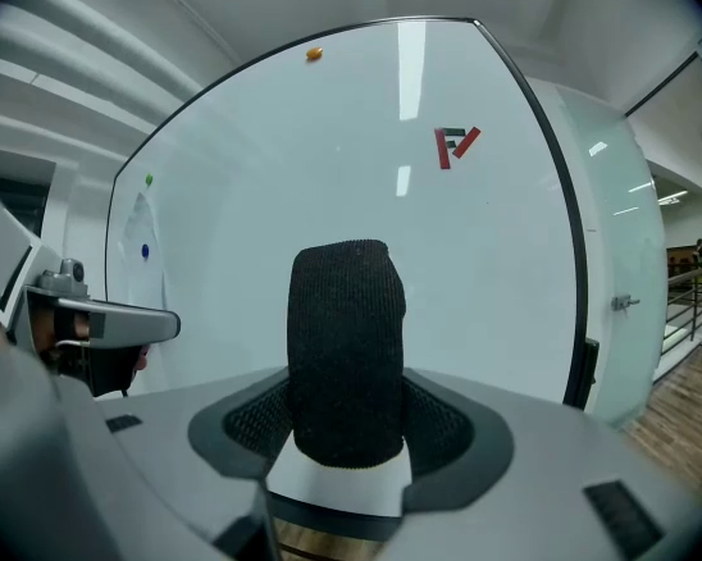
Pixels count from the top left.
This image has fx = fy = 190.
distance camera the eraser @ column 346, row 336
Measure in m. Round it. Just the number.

0.08

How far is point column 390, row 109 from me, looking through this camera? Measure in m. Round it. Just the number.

0.19

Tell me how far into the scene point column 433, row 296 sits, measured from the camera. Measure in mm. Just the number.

190

